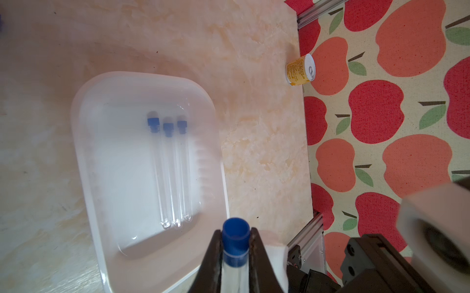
### I need to know which is nearer the camera, the yellow can or the blue cap at (x=235, y=228).
blue cap

### In the real world, how wide is the yellow can (cm)?
9

